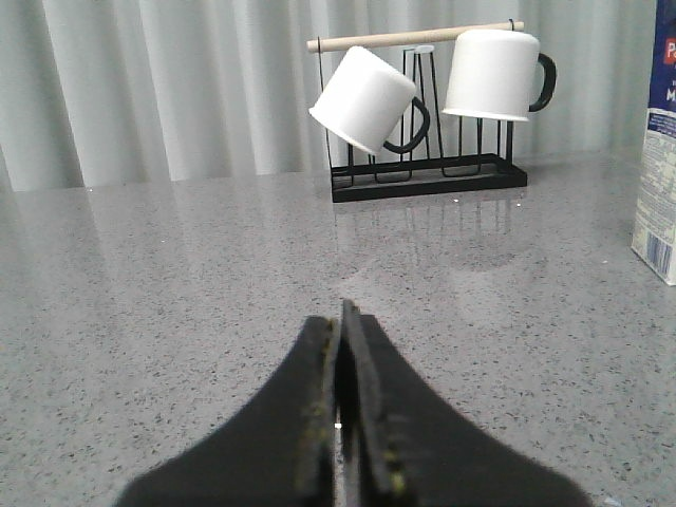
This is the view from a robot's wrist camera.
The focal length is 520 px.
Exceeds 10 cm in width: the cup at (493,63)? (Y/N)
N
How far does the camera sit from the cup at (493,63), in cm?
52.8
